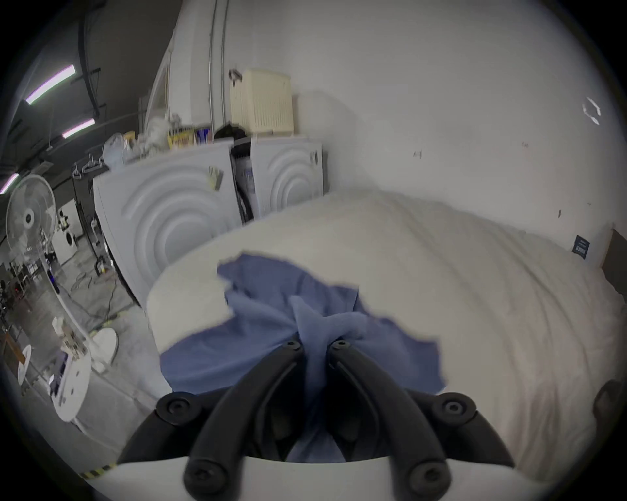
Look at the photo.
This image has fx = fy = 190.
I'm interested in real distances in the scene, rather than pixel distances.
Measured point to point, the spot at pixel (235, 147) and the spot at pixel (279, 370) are 35.5 inches apart.
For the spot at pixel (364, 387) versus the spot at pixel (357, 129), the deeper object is the spot at pixel (357, 129).
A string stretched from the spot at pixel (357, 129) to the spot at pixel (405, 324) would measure 46.2 inches.
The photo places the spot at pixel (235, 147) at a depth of 28.2 inches.
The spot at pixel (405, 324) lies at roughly 10.4 inches from the camera.
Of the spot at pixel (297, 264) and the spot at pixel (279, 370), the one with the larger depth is the spot at pixel (297, 264).
